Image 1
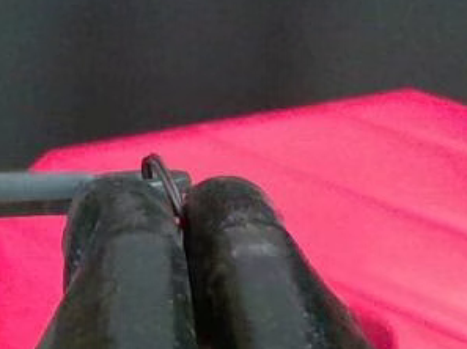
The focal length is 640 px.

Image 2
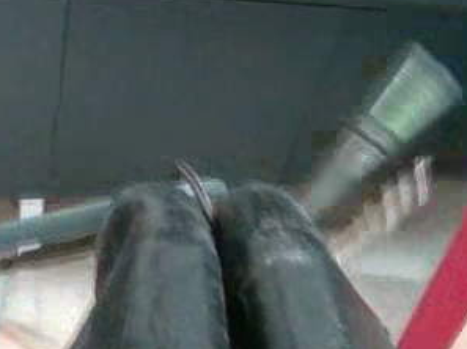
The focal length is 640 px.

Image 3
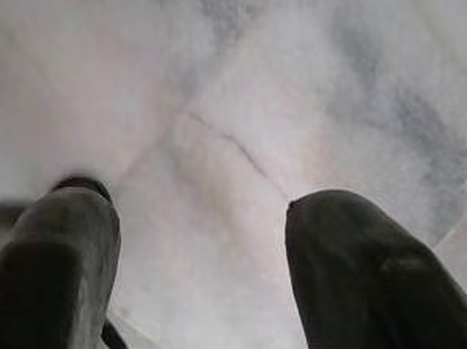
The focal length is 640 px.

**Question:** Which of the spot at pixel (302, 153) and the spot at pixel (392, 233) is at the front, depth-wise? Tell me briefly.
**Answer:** Should be the spot at pixel (392, 233).

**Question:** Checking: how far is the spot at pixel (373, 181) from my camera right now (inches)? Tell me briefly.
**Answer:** Maybe 25.7 inches.

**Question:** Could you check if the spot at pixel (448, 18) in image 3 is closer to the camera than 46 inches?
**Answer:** Yep.

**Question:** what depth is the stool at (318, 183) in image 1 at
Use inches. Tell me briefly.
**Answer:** Close to 11.1 inches.

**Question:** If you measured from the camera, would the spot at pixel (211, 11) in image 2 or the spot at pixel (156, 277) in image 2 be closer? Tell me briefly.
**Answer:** Pretty sure it's the spot at pixel (156, 277) in image 2.

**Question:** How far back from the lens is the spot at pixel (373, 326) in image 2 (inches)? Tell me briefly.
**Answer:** 2.6 inches from the camera.

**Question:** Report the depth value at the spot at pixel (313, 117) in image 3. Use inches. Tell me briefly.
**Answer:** The depth is 25.1 inches.

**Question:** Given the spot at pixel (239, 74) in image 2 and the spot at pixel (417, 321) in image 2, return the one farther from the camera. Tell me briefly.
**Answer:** The spot at pixel (239, 74) in image 2 sits farther back.

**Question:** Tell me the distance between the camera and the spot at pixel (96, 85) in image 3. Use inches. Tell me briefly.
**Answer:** I'd estimate 23.9 inches.

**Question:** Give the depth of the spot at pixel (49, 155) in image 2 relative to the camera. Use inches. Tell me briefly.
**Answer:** The depth is 33.5 inches.

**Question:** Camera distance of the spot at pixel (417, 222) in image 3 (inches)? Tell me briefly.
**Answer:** Estimated at 26.1 inches.

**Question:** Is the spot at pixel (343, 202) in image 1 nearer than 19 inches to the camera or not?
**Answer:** Yep.

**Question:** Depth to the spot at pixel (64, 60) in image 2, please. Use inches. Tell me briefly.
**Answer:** Estimated at 30.6 inches.

